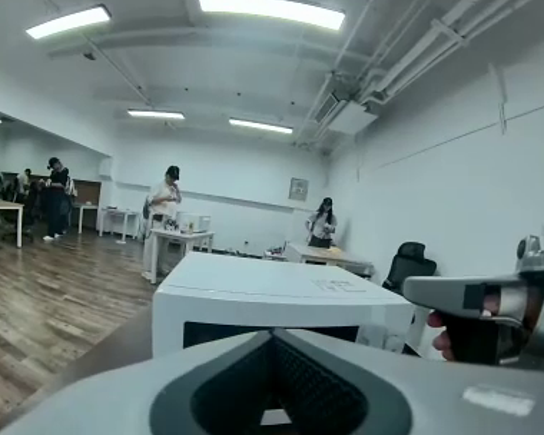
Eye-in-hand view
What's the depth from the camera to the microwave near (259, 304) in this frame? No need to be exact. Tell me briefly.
Roughly 0.3 m from the viewpoint.
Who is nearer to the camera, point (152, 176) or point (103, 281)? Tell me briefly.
It's point (103, 281).
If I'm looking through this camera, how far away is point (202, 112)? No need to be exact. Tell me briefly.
Maybe 4.6 m.
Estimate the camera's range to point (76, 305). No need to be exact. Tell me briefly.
1.6 m from the camera.
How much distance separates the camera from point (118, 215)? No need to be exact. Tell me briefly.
Estimated at 4.8 m.
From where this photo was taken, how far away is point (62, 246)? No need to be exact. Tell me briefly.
3.0 m or so.
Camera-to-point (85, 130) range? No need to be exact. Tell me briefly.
Maybe 3.6 m.
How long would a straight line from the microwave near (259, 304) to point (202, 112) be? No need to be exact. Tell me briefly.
I'd say 5.3 m.
